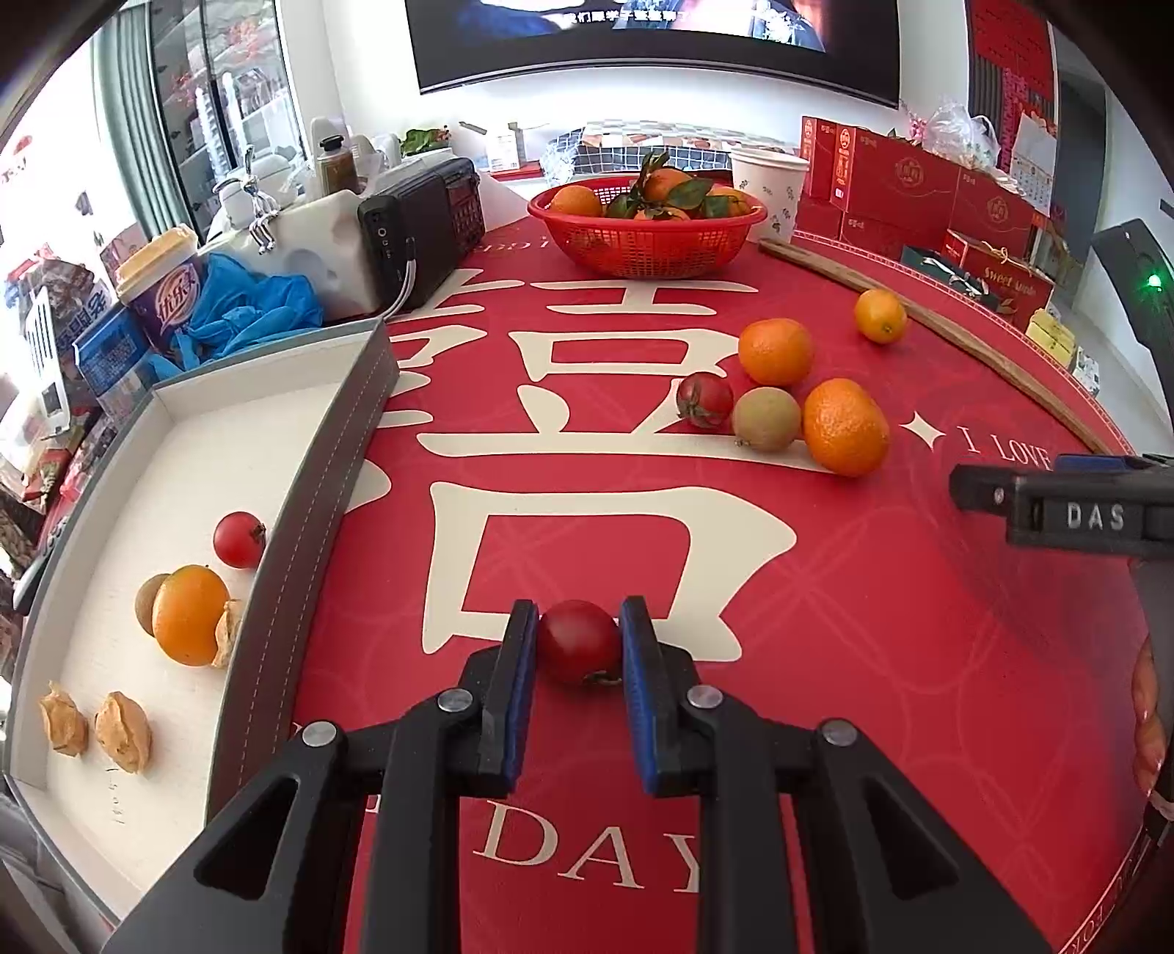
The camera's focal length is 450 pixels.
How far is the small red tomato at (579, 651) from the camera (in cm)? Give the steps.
True span: about 2.2 cm
Opposite edges: (579, 599), (579, 685)
Span in pixels = 685 - 599 = 86 px
Distance = focal length * true span / span in pixels = 450 * 2.2 / 86 = 11.5 cm
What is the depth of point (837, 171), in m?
0.91
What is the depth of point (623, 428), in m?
0.18
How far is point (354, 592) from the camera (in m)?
0.14
